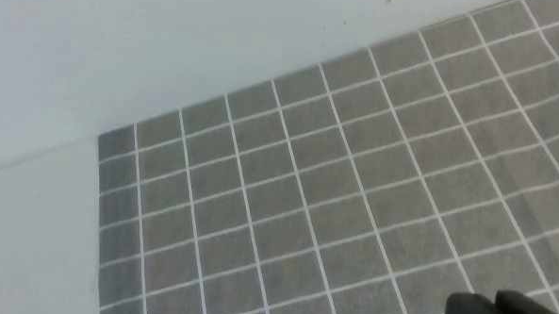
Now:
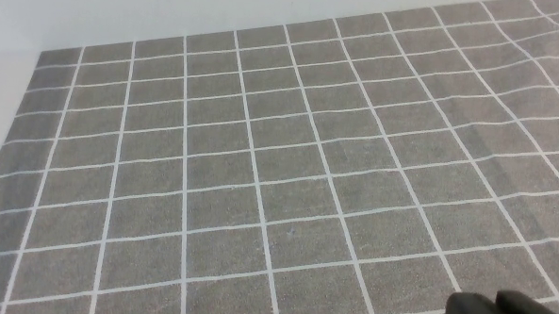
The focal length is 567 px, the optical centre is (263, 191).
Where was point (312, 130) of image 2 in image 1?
[366, 219]
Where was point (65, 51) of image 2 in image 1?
[121, 130]
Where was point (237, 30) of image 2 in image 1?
[274, 79]
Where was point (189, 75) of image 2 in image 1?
[240, 153]
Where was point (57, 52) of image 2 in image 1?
[113, 132]
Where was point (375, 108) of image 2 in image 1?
[424, 182]
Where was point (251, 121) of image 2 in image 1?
[308, 211]
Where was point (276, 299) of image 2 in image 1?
out of view
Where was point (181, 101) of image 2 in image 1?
[239, 191]
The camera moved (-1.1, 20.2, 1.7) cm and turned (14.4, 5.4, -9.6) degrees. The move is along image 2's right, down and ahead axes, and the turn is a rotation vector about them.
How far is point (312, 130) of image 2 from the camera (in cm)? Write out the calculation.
Match in image 1: (366, 219)
Lens distortion: small
Without the rotation = (366, 219) rotated by (-14.4, -5.4, 9.6) degrees = (297, 378)
Disparity in y = 378 − 130 = 248 px
Pixels from centre = 378 − 191 = 187 px
Depth = (focal length × move down − pixels from centre × move ahead) / disparity = (567 × 20.2 − 187 × 1.7) / 248 = (11453.4 − 317.9) / 248 = 11135.5 / 248 = 44.9 cm
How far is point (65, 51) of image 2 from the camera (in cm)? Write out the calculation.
Match in image 1: (121, 130)
Lens distortion: small
Without the rotation = (121, 130) rotated by (-14.4, -5.4, 9.6) degrees = (63, 245)
Disparity in y = 245 − 51 = 194 px
Pixels from centre = 245 − 191 = 54 px
Depth = (focal length × move down − pixels from centre × move ahead) / disparity = (567 × 20.2 − 54 × 1.7) / 194 = (11453.4 − 91.8) / 194 = 11361.6 / 194 = 58.6 cm
